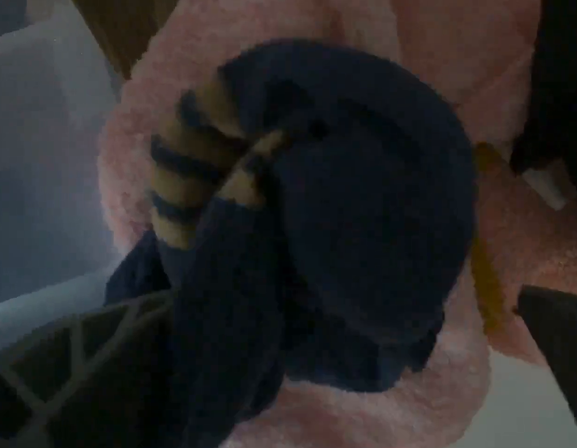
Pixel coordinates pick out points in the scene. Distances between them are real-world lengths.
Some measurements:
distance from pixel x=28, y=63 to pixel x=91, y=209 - 3.0in.
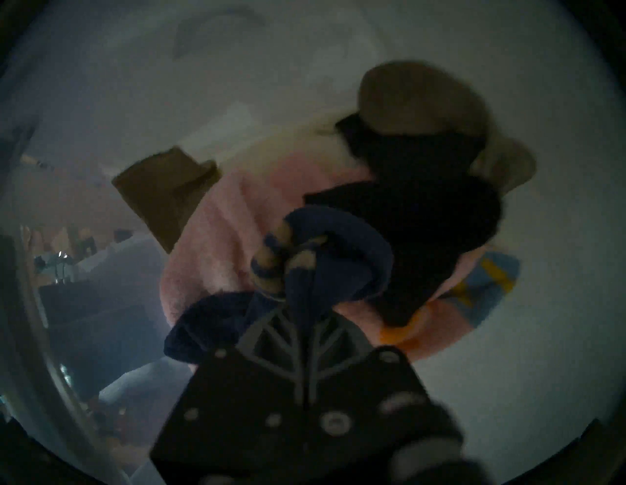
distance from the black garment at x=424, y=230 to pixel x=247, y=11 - 14.9in.
